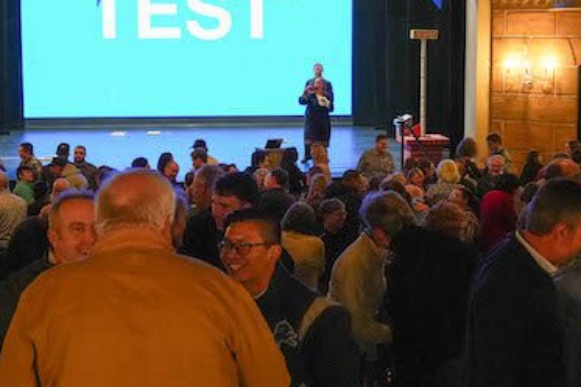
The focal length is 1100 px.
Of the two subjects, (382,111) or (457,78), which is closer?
(457,78)

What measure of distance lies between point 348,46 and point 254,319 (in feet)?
61.0

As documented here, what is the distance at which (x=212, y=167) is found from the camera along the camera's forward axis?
6.03m

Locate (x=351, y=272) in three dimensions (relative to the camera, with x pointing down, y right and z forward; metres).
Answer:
(0.31, 0.24, 4.43)

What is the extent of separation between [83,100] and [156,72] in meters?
1.45

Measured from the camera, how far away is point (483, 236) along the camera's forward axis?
615cm

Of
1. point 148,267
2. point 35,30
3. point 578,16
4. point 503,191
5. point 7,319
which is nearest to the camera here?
point 148,267

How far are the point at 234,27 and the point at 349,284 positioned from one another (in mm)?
15883

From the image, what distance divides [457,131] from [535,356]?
42.4 ft

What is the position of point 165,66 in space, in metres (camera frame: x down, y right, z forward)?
(-2.32, -2.28, 20.11)

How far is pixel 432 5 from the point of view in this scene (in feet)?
54.3

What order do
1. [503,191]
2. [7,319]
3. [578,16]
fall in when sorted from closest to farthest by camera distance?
1. [7,319]
2. [503,191]
3. [578,16]

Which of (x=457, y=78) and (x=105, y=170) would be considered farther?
(x=457, y=78)

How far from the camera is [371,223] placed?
4.41 meters

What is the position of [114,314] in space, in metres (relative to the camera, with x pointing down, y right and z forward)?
(0.23, -0.34, 2.12)

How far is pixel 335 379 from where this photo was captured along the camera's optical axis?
3054mm

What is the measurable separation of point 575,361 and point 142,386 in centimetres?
208

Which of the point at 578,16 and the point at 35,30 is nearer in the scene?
the point at 578,16

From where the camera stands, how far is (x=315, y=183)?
7.37 meters

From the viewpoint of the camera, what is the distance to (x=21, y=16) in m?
20.5

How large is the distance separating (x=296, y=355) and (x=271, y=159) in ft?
22.0

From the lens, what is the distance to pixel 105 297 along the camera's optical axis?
213cm

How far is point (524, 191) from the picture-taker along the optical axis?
6375 millimetres
